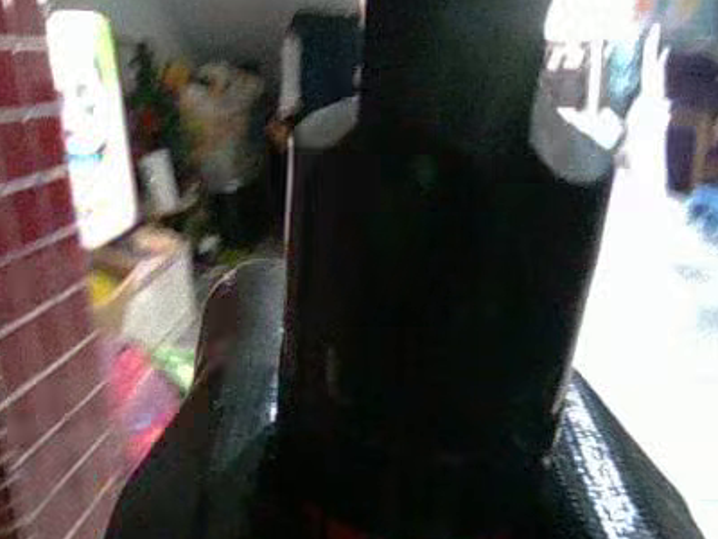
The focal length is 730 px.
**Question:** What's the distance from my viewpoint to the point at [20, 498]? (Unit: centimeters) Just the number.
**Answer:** 52.5

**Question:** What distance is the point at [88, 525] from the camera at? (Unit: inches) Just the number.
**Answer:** 24.8

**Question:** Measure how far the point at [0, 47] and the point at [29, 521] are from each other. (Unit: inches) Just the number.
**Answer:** 13.7

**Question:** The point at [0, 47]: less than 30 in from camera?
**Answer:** Yes

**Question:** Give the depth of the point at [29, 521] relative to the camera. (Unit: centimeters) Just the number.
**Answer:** 53.6

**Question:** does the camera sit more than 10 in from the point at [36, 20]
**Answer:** Yes

